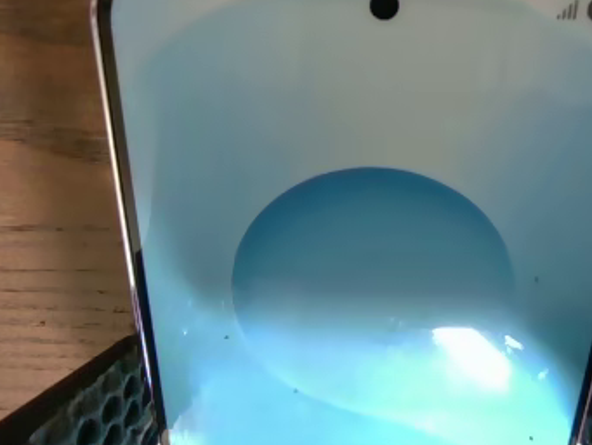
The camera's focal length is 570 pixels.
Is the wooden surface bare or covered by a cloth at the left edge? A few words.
Bare wood

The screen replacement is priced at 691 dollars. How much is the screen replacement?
The screen replacement costs 691 dollars.

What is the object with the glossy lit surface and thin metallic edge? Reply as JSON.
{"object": "phone"}

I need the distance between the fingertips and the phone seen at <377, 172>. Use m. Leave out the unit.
0.040

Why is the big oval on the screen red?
The big oval on the screen is blue, not red.

